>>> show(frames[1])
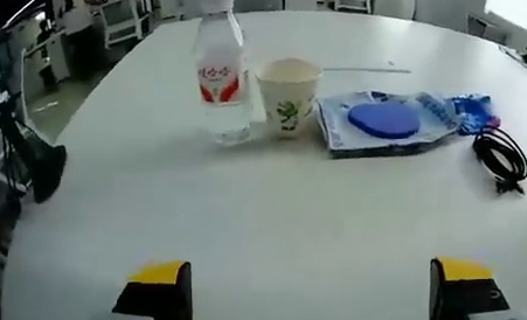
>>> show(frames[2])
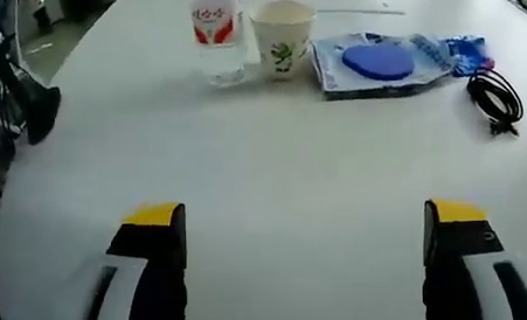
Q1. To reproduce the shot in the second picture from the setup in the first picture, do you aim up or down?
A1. Down.

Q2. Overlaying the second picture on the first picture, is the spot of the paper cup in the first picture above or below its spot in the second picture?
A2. Below.

